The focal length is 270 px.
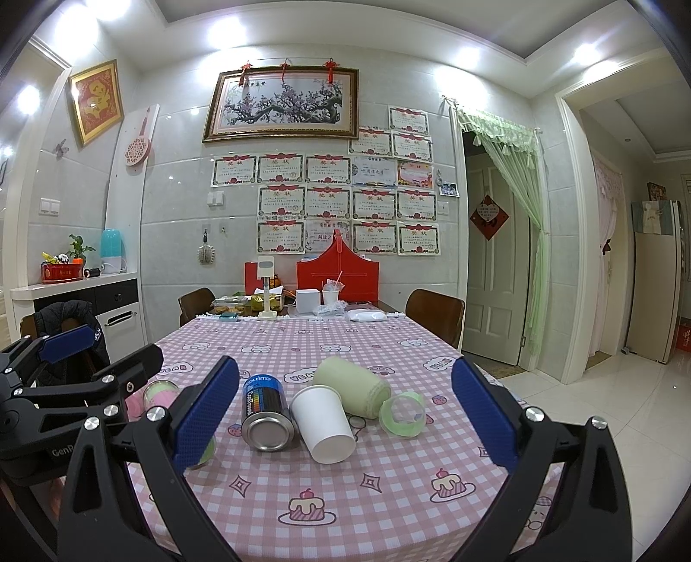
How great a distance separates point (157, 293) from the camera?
1397 millimetres

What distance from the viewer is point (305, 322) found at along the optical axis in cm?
93.6

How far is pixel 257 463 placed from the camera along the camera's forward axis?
25.6 centimetres

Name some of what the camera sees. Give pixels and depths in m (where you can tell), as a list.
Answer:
- white paper cup [323,423]: 0.276 m
- small clear green-rimmed lid [403,415]
- red box [356,271]: 1.333 m
- pale green cup [352,385]: 0.364 m

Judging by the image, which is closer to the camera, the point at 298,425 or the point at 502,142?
the point at 298,425

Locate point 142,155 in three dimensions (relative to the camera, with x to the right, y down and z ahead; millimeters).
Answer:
(-1299, -820, 1209)

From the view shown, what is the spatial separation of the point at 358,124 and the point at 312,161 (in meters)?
0.389

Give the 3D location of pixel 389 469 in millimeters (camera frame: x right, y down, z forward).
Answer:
(53, 219, 254)

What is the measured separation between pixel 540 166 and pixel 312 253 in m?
2.011

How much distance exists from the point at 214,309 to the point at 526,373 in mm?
2396

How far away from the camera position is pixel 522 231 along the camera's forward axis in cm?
190.6

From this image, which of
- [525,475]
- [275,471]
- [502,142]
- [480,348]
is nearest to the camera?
[525,475]

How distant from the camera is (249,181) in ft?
4.636

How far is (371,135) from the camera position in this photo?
4.844ft

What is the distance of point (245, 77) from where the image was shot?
4.276ft

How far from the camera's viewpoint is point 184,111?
1282mm

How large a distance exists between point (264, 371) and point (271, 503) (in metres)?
0.349

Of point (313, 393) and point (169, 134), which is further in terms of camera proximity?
point (169, 134)
